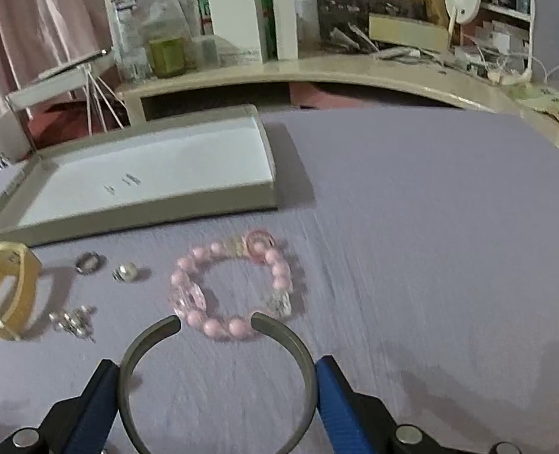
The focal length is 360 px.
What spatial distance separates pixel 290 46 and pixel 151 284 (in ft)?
2.407

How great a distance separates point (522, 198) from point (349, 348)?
254 millimetres

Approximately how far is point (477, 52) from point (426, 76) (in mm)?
267

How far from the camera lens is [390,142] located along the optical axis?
15.21 inches

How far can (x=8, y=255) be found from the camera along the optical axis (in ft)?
0.735

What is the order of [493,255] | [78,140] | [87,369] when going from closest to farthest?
[87,369] → [493,255] → [78,140]

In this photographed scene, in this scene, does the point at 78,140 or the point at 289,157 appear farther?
the point at 78,140

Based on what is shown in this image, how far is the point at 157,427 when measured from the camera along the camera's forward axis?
0.153 meters

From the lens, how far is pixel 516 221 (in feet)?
0.899

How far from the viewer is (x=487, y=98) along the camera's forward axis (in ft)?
1.949

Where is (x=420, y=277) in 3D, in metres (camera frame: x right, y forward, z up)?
(0.095, 0.229, -0.031)

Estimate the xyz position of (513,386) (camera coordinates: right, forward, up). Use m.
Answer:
(0.138, 0.160, -0.082)

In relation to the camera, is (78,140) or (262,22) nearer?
(78,140)

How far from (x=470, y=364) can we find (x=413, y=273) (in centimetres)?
7.5

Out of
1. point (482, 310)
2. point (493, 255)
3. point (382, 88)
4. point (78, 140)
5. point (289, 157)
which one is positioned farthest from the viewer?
point (382, 88)

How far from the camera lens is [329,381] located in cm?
9.7

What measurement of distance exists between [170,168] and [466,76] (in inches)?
28.06

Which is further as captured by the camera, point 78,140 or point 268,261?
point 78,140

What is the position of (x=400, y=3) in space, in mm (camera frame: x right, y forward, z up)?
(389, 909, 679)

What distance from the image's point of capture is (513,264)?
0.234m

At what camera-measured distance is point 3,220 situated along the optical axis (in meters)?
0.305

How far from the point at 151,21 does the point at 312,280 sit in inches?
29.65

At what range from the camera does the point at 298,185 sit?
32.2 centimetres
